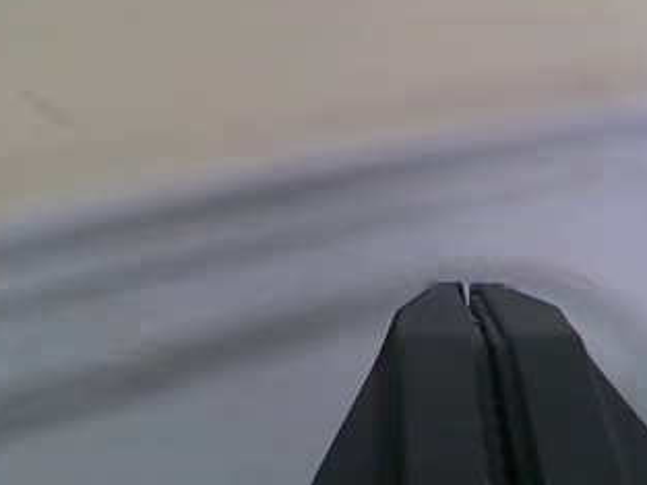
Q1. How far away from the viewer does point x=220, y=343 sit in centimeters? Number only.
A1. 10.8

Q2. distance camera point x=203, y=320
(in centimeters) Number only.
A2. 10.8

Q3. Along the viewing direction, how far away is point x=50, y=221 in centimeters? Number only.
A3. 10.7

